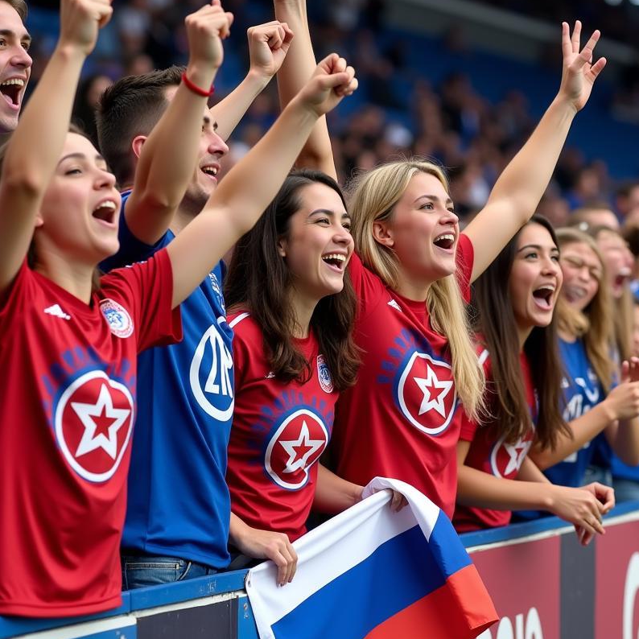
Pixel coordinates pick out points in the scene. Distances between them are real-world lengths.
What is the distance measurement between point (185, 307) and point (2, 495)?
4.31 feet

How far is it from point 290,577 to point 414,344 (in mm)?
1252

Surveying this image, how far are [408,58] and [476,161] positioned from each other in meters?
10.3

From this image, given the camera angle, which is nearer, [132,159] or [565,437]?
[132,159]

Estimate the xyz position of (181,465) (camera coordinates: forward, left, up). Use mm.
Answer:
(5593, 308, -326)

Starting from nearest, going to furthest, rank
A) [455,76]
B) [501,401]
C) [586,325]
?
[501,401] < [586,325] < [455,76]

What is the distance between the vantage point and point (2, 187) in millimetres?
4431

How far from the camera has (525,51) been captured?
149 feet

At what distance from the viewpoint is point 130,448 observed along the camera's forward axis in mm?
5265

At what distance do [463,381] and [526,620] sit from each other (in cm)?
109

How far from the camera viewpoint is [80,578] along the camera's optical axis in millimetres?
4687

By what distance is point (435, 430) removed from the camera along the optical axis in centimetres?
690

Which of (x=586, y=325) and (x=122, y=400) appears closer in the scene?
(x=122, y=400)

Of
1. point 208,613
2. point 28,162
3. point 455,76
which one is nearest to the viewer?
point 28,162

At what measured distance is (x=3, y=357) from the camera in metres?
4.61

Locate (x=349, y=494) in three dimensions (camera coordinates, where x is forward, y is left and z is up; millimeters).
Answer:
(6651, -80, -464)

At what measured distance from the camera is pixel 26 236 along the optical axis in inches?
176

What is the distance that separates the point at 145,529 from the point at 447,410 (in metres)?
1.67

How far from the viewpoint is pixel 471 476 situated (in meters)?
7.62

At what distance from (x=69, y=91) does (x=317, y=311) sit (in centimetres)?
237

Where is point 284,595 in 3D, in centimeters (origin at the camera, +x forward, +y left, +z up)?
(587, 8, -65)

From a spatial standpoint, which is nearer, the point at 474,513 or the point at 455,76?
the point at 474,513

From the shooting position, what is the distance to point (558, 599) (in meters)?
8.10
